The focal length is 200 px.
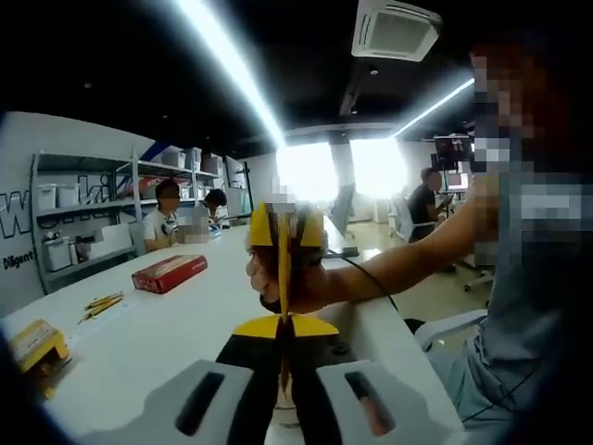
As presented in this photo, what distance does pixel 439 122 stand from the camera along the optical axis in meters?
3.622

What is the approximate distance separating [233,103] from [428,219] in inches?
137.39

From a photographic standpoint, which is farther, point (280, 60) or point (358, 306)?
point (280, 60)

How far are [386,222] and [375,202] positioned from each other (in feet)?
1.892

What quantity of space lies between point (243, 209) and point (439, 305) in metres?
2.258

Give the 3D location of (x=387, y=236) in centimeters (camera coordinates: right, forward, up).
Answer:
(185.7, 350.1, -22.9)

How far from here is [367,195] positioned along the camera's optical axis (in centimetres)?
470.1

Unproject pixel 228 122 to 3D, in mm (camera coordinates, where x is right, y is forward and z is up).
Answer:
(-1374, 3619, 2185)

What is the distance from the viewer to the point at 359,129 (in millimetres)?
4444

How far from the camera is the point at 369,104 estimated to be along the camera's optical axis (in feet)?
11.243

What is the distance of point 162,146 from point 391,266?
4.094 m

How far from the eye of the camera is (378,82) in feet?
8.283

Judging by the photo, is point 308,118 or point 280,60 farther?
point 308,118

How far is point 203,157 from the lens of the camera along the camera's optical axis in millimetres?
4047

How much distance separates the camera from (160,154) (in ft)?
9.581

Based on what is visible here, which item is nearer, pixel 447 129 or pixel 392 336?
pixel 392 336

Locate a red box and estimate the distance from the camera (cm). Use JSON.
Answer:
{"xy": [168, 272], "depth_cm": 47.3}

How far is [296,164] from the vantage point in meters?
4.859
